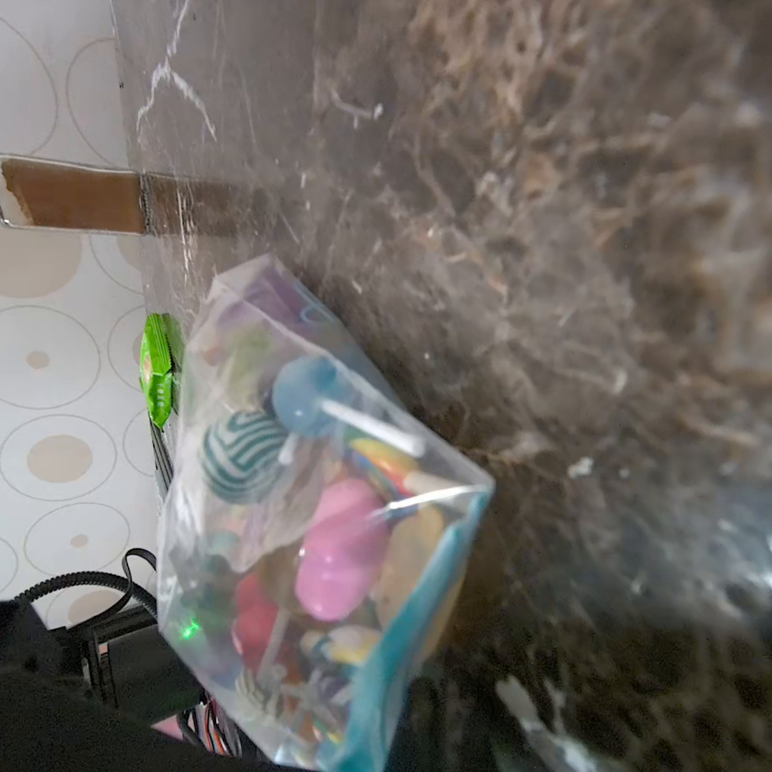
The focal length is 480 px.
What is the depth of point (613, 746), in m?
0.068
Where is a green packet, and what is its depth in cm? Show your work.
Pixel: (158, 367)
Edges: (155, 424), (163, 313)
Size in pixels = √((163 − 155)² + (424 − 313)²) = 111 px
True size ≈ 9.1 cm
Depth = focal length × true size / size in pixels = 480 × 9.1 / 111 = 39.4 cm
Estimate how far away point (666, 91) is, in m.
0.049
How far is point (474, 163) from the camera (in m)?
0.073
